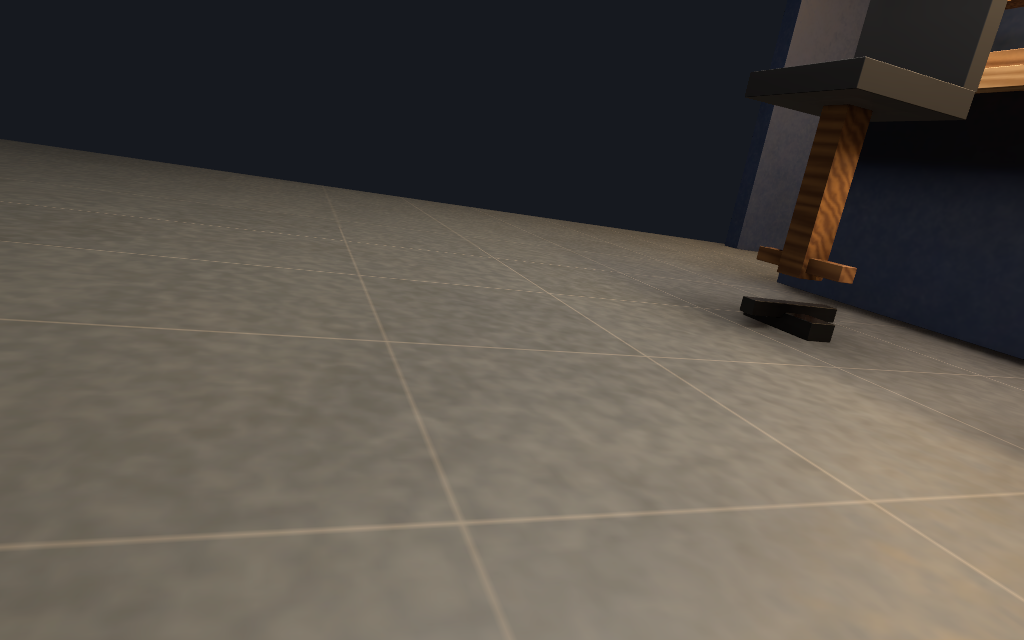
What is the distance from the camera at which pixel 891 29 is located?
1924mm

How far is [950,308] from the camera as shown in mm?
2333

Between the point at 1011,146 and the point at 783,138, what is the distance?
3403 mm

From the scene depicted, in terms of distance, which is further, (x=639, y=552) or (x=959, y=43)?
(x=959, y=43)

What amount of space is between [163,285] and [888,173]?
2821mm

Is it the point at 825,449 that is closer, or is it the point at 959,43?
the point at 825,449

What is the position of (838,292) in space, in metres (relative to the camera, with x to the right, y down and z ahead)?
(1.550, -0.131, 2.813)

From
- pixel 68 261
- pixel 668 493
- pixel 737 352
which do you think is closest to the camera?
pixel 668 493

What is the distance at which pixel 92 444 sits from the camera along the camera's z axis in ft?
2.128

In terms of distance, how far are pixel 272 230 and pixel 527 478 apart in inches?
70.91

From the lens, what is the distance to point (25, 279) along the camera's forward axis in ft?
3.808

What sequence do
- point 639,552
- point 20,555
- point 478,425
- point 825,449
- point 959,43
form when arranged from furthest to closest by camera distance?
point 959,43
point 825,449
point 478,425
point 639,552
point 20,555

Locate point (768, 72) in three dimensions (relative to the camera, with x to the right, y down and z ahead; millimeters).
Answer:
(811, -782, 1872)

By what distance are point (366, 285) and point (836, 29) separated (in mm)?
5454

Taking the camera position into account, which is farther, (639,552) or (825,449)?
(825,449)

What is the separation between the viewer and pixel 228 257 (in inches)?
64.73

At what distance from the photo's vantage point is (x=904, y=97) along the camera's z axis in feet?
5.350

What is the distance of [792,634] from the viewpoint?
21.32 inches

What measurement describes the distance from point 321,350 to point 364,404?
0.235 m

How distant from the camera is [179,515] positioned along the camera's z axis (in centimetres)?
55.9

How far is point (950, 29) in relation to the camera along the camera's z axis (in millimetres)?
1747

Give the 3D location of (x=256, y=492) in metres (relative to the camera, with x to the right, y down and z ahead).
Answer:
(-0.265, 0.179, 0.614)

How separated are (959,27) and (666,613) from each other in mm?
1999
